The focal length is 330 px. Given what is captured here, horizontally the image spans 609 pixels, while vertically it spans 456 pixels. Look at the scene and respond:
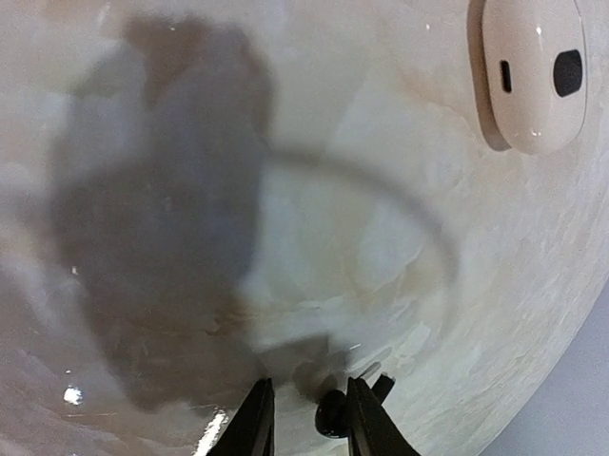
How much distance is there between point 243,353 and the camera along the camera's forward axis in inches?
3.30

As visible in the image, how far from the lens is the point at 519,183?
0.344 feet

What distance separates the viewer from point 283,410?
10.2cm

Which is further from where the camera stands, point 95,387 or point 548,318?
point 548,318

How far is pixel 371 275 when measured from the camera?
0.296 feet

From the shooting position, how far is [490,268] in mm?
118

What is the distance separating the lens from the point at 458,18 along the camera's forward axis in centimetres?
6.8

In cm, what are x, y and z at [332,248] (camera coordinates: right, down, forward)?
(0.7, 0.5, 8.1)

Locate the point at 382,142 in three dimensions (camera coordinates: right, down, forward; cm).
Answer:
(1.8, -2.0, 7.4)

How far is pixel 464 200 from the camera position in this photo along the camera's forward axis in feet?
0.311

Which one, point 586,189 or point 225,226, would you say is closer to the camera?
point 225,226

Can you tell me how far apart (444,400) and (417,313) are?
3.83 inches

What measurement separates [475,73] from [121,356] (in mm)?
123

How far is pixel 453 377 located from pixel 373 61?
0.519 ft

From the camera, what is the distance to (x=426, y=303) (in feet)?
0.353

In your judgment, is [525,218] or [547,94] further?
[525,218]

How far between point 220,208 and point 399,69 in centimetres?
5.2

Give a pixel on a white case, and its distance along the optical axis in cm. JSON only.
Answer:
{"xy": [531, 71], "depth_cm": 6.0}
